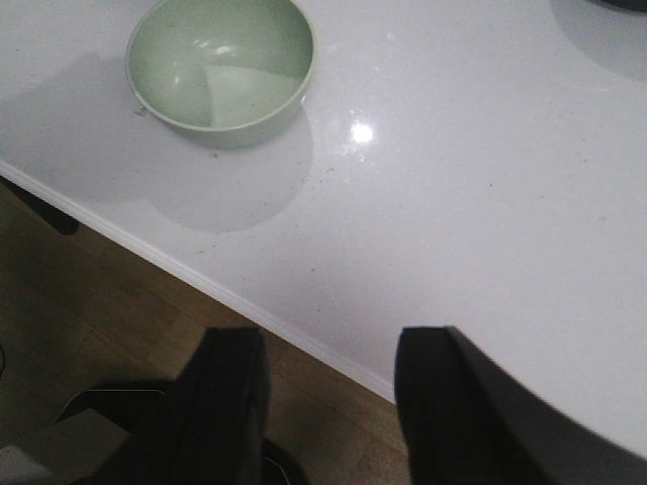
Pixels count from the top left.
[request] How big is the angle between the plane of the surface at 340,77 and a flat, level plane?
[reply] 0°
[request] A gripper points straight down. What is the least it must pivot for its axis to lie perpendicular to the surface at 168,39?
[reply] 68°
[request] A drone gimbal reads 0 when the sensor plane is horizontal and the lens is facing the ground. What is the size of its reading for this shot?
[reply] 21°
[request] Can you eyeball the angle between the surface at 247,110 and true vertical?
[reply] 88°
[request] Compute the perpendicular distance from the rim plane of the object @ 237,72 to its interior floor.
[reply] 5.6 centimetres
